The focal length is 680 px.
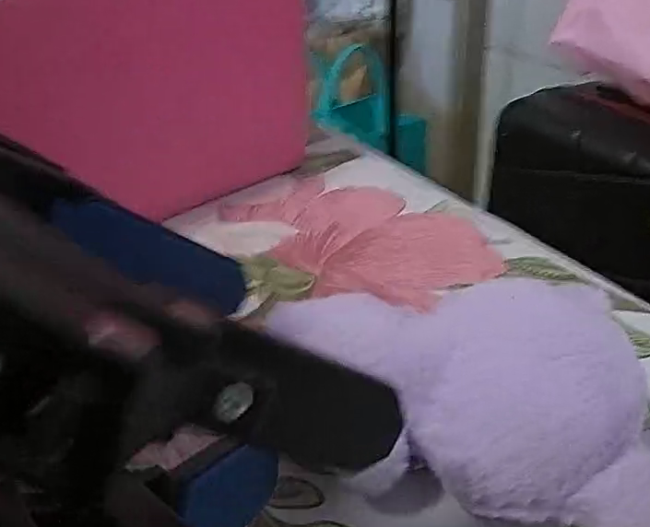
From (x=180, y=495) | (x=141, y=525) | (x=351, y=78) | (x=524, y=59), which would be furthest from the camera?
(x=351, y=78)

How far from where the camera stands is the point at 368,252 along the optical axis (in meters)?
0.268

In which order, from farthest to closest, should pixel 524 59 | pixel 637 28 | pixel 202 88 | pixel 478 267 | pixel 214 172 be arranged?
pixel 524 59, pixel 637 28, pixel 214 172, pixel 202 88, pixel 478 267

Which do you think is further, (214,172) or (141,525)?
(214,172)

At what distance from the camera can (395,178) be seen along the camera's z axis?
0.318 m

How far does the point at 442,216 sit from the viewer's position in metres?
0.285

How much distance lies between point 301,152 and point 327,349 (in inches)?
7.13

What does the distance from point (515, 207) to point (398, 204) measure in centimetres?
54.7

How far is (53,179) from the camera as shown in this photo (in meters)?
0.160

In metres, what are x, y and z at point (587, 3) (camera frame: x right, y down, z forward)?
(0.296, -0.310, 0.723)

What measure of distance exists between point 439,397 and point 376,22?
126.4 centimetres

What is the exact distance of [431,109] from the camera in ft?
4.482

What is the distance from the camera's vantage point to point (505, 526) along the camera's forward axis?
0.159m

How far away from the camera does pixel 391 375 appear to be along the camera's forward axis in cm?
16.0

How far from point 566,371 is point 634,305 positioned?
0.098m

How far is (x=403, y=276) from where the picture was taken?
0.254m

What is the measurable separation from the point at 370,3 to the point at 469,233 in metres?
1.128

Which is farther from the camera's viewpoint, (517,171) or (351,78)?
(351,78)

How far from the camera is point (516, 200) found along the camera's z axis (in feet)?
2.622

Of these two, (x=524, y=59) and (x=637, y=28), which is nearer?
(x=637, y=28)

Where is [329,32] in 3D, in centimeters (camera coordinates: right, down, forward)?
(-0.3, -44.2, 127.9)

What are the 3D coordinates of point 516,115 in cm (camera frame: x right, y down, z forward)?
(22.2, -17.6, 77.8)
